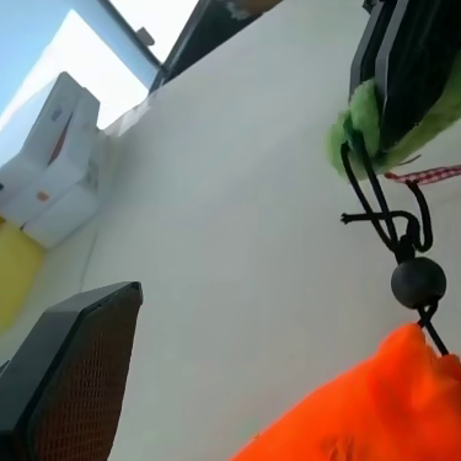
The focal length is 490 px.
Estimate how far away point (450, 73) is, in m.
0.170
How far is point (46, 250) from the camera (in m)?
0.502
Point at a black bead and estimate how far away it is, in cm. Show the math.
Location: (419, 283)
Edges: (394, 291), (444, 274)
Size in the image = √((444 − 394)² + (291 − 274)²) = 53 px
True size ≈ 1.6 cm
Distance = focal length × true size ÷ size in the image = 490 × 1.6 ÷ 53 = 14.8 cm
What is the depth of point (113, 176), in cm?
52.6
